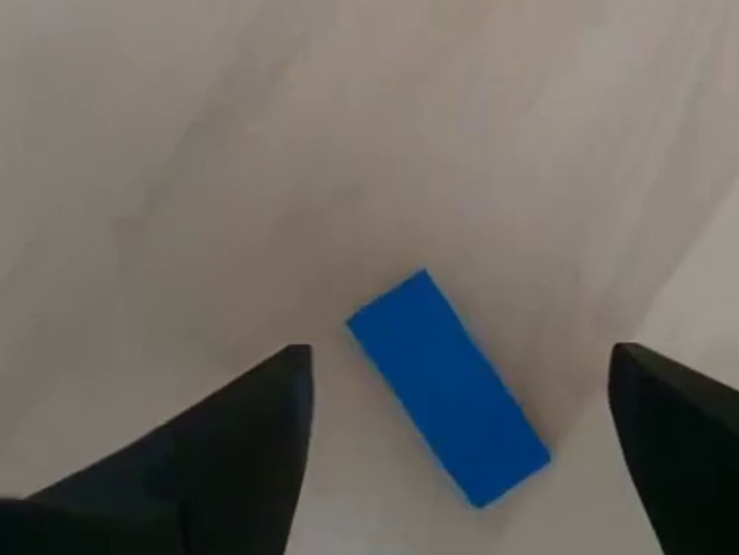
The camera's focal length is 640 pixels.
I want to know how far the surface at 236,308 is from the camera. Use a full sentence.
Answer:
The surface at 236,308 appears at a camera distance of 136 millimeters.
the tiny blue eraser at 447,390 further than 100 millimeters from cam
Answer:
yep
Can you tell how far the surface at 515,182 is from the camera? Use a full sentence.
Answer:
By my estimate, the surface at 515,182 is 133 millimeters from the camera.
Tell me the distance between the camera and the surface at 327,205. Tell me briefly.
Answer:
The surface at 327,205 sits 135 millimeters from the camera.
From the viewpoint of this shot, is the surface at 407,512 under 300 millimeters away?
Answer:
yep
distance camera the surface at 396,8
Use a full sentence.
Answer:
The z-distance from the camera to the surface at 396,8 is 133 millimeters.
